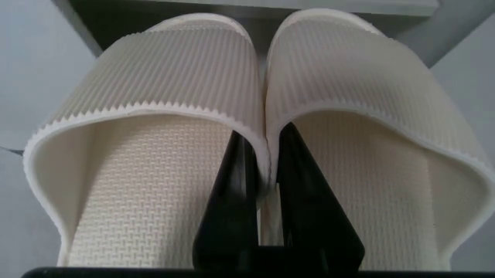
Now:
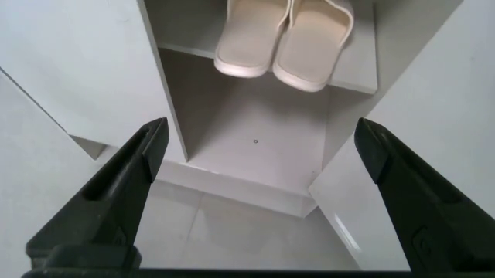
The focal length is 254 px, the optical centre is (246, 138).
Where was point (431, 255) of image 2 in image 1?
on the gripper
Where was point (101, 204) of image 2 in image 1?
on the gripper
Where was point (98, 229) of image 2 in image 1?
on the gripper
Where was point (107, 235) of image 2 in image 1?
on the gripper
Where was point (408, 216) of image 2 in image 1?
on the gripper
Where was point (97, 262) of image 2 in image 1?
on the gripper
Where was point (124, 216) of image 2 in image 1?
on the gripper
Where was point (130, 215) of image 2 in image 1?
on the gripper
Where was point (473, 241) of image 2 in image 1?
on the gripper
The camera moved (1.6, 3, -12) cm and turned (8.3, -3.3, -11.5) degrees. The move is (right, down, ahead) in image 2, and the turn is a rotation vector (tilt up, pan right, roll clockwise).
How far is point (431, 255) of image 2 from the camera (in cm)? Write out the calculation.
Match in image 1: it moves with the camera, so can't triangulate
Estimated depth: about 7.6 cm
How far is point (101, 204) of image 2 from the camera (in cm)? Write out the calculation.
Match in image 1: it moves with the camera, so can't triangulate
Estimated depth: about 7.4 cm
